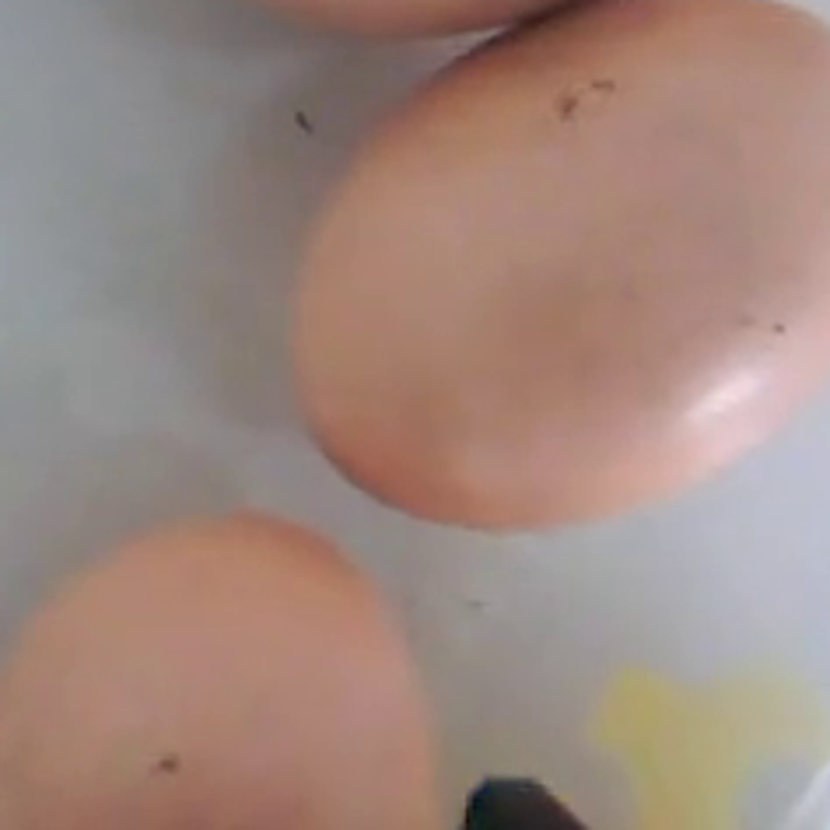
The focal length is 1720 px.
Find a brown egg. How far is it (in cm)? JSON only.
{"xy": [614, 243], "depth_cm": 13.1}
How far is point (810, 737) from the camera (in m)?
0.197
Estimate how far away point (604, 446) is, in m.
0.133
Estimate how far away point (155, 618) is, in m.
0.140
